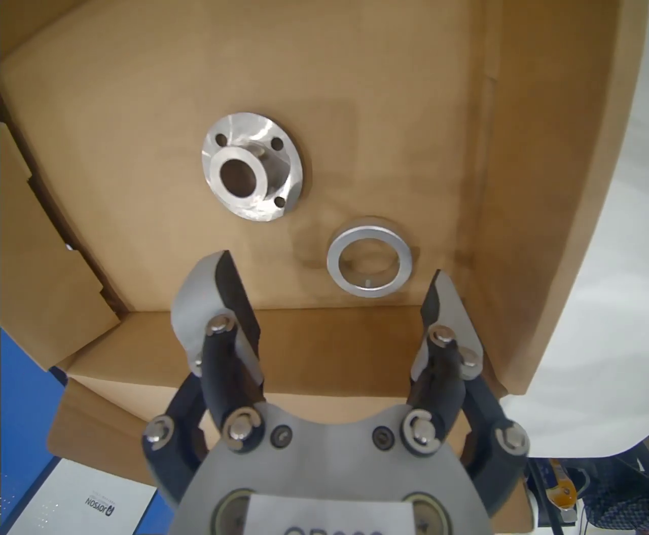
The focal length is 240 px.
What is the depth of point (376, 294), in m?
0.152
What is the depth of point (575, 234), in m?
0.071
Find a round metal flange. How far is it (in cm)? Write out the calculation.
Location: (251, 160)
Edge pixels: (227, 116), (278, 217)
Size in pixels = √((278 - 227)² + (217 - 116)²) = 113 px
True size ≈ 5.4 cm
Depth = focal length · true size / size in pixels = 240 · 5.4 / 113 = 11.5 cm
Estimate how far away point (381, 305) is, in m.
0.168
